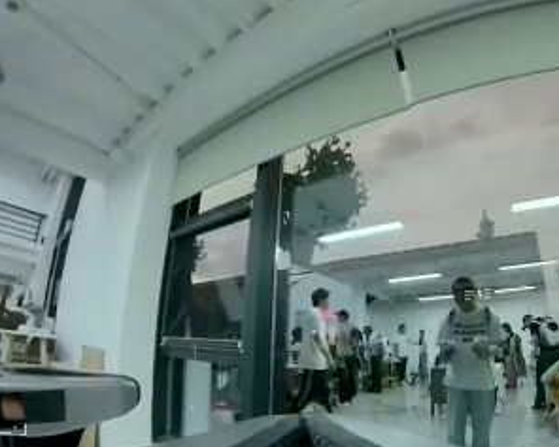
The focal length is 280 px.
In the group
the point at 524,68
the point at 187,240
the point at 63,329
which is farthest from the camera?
the point at 63,329

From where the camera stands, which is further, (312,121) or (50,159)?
(50,159)

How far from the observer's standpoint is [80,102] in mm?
2349

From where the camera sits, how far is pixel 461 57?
1.108m

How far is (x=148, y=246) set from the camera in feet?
6.886

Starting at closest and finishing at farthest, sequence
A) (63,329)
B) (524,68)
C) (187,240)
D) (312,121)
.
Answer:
1. (524,68)
2. (312,121)
3. (187,240)
4. (63,329)

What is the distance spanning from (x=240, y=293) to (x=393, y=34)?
1.690 metres

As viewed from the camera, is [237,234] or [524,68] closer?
[524,68]

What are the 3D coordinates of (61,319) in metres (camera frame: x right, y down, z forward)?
(-2.879, 1.145, 3.114)

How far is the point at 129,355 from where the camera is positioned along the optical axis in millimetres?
1782

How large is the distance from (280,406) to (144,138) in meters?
2.467

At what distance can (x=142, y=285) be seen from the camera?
6.537ft

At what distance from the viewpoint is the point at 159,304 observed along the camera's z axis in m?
2.040

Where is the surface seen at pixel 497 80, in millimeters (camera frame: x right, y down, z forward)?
(886, -638, 969)

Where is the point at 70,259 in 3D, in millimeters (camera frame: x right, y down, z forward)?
(-2867, 399, 3457)

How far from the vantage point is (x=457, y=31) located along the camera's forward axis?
1.167 meters

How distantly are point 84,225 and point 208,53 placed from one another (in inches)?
107.24

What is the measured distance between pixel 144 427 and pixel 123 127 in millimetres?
2725

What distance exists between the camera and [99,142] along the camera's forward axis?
9.505 ft

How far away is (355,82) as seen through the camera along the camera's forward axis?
4.809 ft

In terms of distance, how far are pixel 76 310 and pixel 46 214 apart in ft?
20.327

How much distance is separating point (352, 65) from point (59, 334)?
4.258 m

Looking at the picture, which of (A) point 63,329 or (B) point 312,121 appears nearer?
(B) point 312,121
